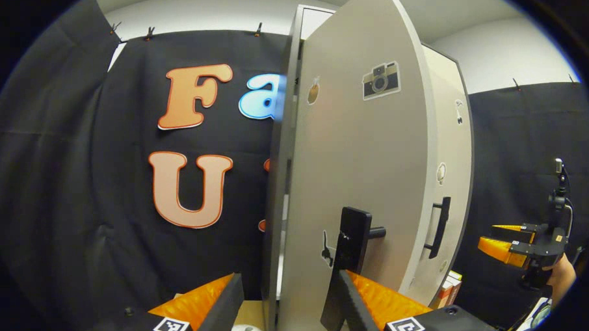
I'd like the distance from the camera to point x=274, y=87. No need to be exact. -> 741 mm.
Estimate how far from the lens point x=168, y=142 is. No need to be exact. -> 634 mm.
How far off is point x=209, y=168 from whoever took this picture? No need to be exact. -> 667 mm.
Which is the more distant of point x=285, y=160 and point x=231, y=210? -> Point x=231, y=210.
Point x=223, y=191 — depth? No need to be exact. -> 686 mm.
